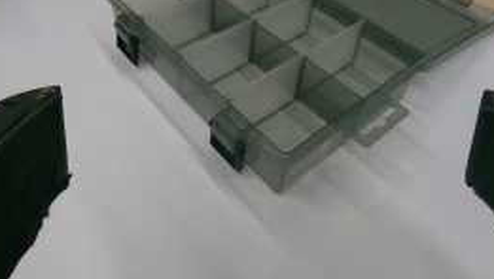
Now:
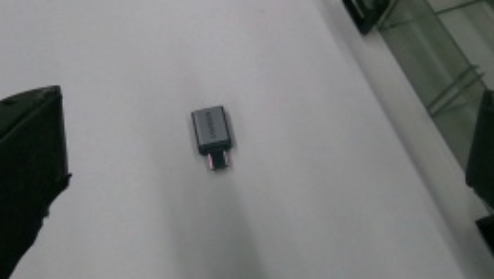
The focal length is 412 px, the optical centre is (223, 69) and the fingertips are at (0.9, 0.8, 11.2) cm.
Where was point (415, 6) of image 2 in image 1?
[160, 47]
